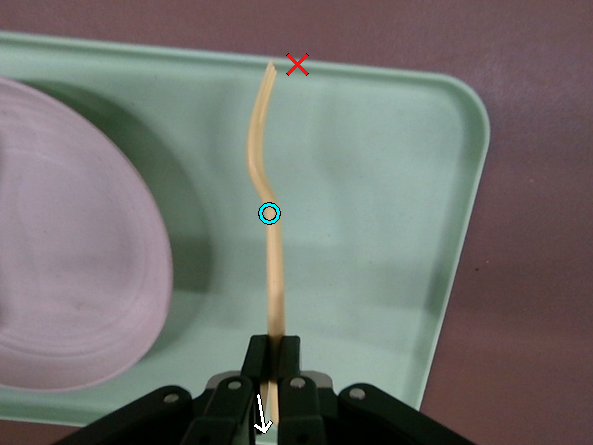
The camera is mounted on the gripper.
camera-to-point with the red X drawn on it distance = 18.6 centimeters
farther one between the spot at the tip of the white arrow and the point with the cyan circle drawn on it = the spot at the tip of the white arrow
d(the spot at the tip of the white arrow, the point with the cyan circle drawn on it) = 19.3 centimeters
